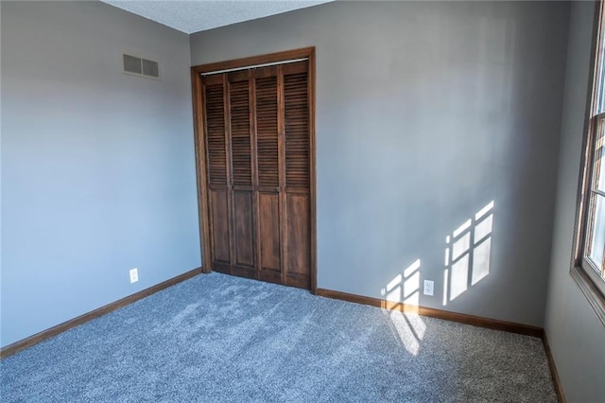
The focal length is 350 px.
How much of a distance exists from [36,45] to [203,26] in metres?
1.47

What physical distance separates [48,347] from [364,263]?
2428 mm

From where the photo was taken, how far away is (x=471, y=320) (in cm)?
263

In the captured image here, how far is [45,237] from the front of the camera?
2512mm

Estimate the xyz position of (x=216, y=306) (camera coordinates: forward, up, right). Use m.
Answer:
(3.05, -0.91, -0.76)

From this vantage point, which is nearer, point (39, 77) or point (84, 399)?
point (84, 399)

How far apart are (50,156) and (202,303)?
165cm

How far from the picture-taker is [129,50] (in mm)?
3027

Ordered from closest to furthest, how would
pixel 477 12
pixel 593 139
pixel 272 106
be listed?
pixel 593 139, pixel 477 12, pixel 272 106

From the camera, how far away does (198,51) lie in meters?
3.59

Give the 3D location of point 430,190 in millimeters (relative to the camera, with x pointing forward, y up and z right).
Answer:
(2670, 83, 981)

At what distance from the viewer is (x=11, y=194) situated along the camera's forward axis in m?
2.31

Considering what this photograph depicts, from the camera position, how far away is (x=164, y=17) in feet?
10.3

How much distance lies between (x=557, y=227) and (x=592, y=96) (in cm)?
89

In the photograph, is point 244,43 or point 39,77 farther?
point 244,43

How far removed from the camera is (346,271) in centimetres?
310

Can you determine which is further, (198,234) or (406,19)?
(198,234)

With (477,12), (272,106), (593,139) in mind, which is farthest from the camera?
(272,106)

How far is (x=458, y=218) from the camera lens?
260 centimetres

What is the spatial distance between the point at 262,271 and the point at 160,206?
3.91 ft

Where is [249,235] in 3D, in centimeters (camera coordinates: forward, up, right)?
(363, -35, -56)

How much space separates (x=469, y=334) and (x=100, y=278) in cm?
292

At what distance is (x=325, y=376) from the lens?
2076 mm
